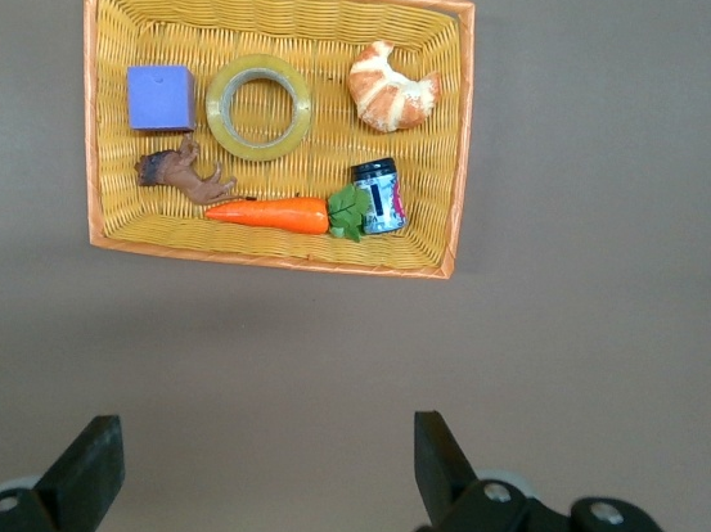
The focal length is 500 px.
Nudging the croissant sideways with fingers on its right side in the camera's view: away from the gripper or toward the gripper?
toward the gripper
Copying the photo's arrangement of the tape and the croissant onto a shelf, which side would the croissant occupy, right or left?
right
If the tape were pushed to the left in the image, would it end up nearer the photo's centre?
no
